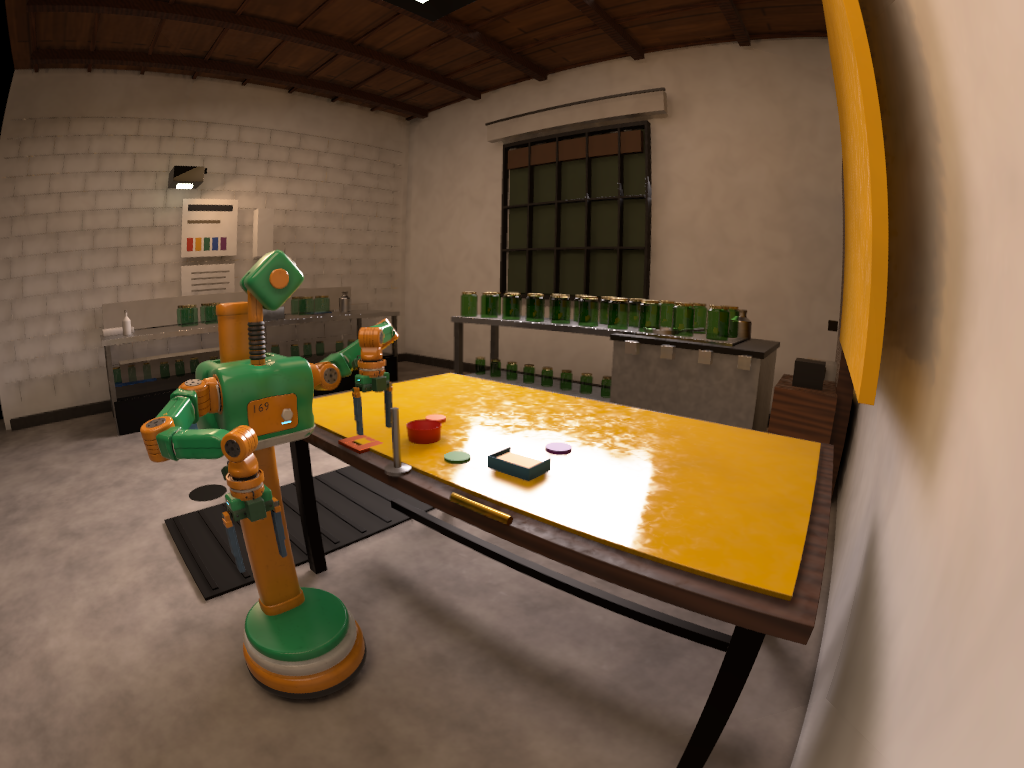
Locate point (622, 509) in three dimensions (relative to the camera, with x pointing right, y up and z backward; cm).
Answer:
(23.1, -26.3, -93.1)

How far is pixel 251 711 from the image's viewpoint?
1008 mm

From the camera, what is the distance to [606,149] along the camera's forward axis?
4549 millimetres

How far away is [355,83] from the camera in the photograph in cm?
503.4

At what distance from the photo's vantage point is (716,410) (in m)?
2.689

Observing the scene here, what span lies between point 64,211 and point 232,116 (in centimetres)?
240.1

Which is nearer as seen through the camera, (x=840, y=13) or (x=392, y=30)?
(x=840, y=13)

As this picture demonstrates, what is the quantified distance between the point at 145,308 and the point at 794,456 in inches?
227.73

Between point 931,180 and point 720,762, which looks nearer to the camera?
point 931,180

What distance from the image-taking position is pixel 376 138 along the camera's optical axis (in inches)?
244.14

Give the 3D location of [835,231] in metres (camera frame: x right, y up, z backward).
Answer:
(2.963, 1.397, -3.386)

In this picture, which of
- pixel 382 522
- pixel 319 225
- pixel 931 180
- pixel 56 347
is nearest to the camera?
pixel 931 180

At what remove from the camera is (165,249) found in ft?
13.802

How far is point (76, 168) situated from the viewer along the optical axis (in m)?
3.084

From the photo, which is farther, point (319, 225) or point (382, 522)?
point (319, 225)

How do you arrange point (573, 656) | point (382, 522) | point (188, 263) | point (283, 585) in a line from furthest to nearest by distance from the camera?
point (188, 263), point (382, 522), point (573, 656), point (283, 585)

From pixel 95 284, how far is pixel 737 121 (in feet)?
22.989

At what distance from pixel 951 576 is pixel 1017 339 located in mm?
324

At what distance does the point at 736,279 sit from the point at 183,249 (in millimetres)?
6011

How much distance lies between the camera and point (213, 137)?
432.5 cm

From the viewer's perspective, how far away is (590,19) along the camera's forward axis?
338.5 cm

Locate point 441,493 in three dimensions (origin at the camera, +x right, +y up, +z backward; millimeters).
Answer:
(-159, -247, -1023)

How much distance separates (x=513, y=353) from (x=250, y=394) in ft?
16.710
